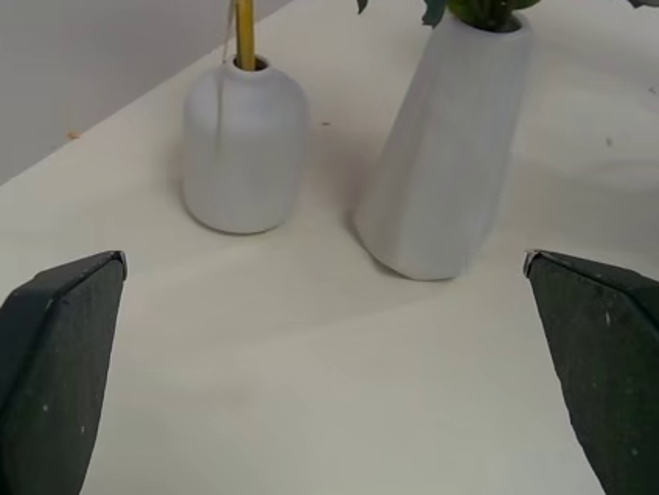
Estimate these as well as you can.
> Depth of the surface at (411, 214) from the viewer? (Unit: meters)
0.323
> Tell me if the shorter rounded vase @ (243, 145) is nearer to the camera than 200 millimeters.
no
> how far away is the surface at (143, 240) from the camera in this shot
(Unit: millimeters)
340
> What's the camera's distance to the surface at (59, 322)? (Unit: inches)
2.8
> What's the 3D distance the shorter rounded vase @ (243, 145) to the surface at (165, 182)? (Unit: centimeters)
8.4
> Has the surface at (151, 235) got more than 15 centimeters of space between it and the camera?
yes
